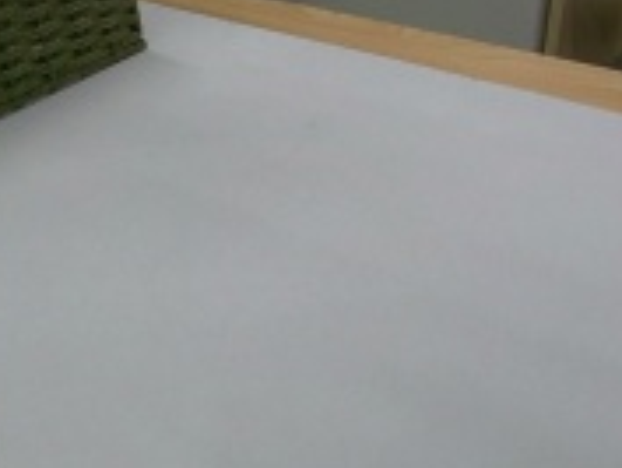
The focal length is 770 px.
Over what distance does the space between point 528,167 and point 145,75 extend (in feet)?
0.846

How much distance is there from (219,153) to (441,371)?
0.638 feet

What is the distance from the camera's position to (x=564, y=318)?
0.989ft

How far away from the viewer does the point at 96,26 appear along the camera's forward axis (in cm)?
50.3

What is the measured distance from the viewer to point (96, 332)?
305 mm

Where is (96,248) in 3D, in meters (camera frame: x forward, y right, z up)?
(0.352, -0.101, -0.007)

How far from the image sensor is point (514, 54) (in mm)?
548

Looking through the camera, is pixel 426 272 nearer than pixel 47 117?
Yes

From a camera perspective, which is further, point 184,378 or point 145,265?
point 145,265

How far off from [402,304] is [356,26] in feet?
1.135

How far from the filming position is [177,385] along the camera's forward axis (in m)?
0.279

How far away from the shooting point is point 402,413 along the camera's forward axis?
265mm

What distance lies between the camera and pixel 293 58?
0.516m

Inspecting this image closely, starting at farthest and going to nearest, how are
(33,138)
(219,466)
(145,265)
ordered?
(33,138)
(145,265)
(219,466)

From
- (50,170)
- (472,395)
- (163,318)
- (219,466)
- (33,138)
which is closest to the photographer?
(219,466)

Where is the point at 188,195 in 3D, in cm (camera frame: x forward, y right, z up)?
(38.6, -6.3, 1.9)

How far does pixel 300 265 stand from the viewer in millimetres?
335

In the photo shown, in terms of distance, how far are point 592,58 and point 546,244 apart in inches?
60.25

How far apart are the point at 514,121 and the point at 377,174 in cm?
9.0

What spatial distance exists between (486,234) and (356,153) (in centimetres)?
9.5

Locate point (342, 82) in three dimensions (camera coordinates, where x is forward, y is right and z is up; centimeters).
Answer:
(48.1, 1.8, 9.3)

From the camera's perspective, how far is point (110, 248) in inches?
13.84
